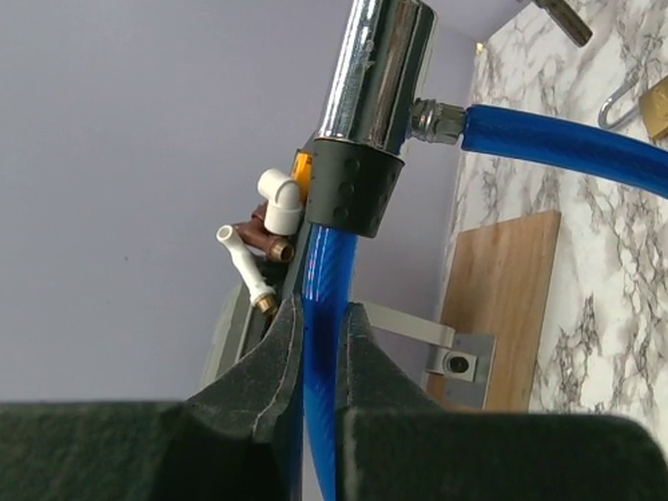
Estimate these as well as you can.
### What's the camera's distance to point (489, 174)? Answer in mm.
863mm

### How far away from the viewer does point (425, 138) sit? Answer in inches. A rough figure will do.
5in

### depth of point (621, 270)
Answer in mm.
556mm

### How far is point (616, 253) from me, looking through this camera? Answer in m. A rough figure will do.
0.57m

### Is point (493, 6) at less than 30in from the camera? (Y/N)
N

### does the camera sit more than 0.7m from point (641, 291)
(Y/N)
N

